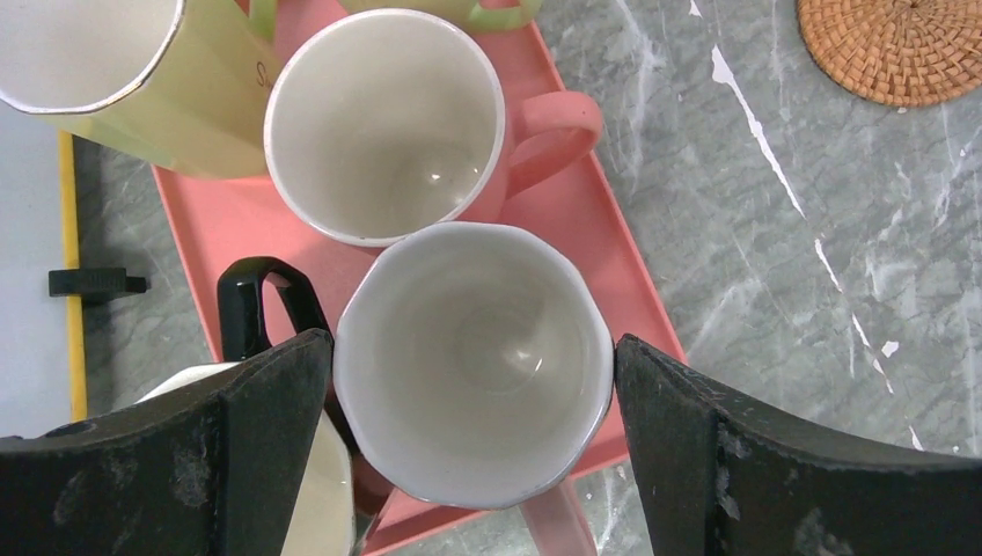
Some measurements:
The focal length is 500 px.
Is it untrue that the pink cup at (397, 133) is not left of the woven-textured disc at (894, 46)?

yes

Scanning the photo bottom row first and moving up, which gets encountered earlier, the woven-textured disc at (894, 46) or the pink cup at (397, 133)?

the pink cup

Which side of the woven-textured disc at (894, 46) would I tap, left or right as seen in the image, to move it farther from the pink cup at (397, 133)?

left

